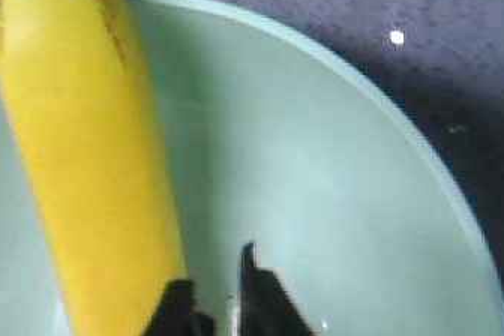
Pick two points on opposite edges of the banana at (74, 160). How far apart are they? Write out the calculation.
True span ≈ 3.6 cm
Opposite edges: (28, 174), (160, 135)
Apparent span = √((160 - 28)² + (174 - 135)²) = 138 px
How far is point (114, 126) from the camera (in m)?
0.186
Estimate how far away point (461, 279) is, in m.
0.180
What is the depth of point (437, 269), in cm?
19.3
